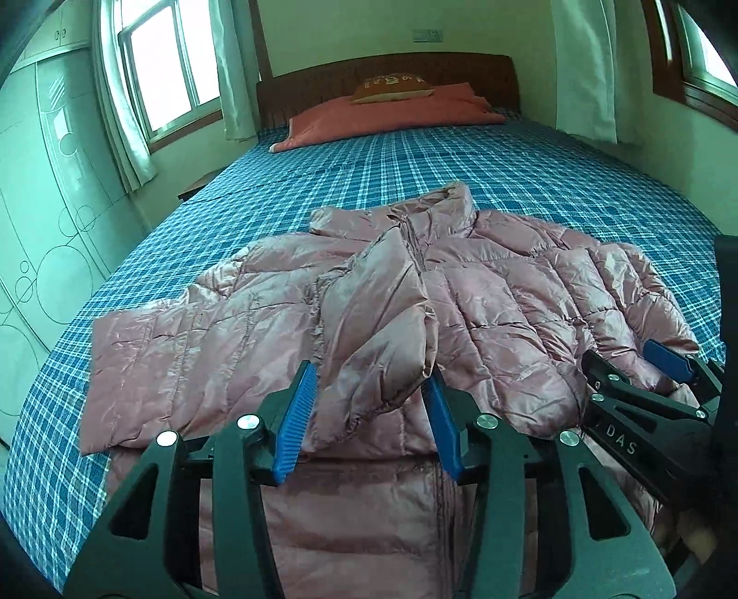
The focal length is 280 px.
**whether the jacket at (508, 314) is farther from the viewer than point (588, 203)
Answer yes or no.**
no

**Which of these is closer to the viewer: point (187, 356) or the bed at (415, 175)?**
point (187, 356)

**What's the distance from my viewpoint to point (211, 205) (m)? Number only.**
0.633

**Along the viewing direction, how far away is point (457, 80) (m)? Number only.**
1.127

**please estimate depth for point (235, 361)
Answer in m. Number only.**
0.182

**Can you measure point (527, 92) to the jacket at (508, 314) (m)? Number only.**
1.599

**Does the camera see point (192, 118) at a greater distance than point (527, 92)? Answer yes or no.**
yes

